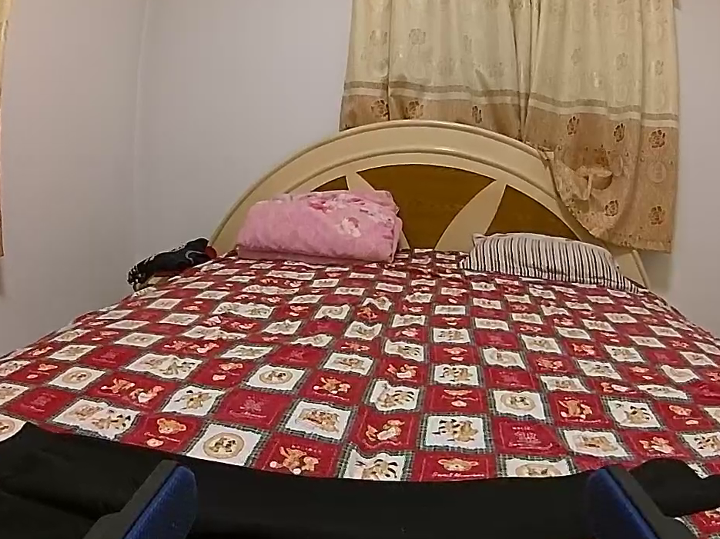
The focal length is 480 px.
Q: The pink pillow at <322, 223>: which way does the headboard at <459, 181> have to move to get there, right or left? Format: JSON
A: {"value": "left"}
Q: Versus the pink pillow at <322, 223>, is the striped pillow at <523, 254> further right or further left in the image? Format: JSON
A: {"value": "right"}
